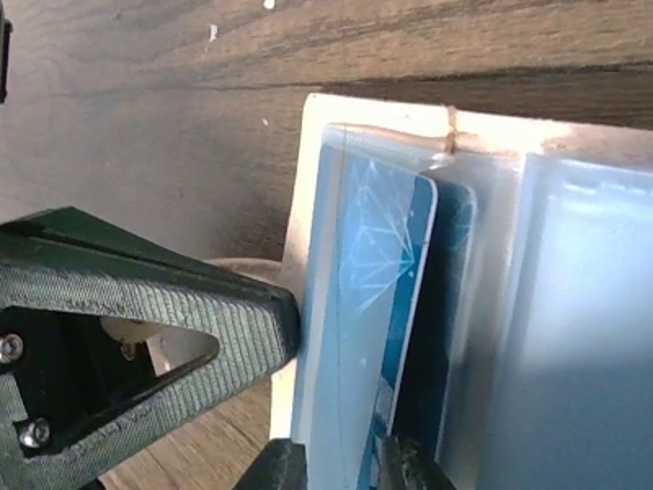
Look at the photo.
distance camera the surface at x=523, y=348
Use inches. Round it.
3 inches
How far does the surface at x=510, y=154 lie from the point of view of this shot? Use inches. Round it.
3 inches
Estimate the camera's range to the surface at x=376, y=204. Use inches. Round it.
4 inches
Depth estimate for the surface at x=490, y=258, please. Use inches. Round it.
3 inches
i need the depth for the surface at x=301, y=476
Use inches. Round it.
3 inches
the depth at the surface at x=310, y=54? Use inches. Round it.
6 inches
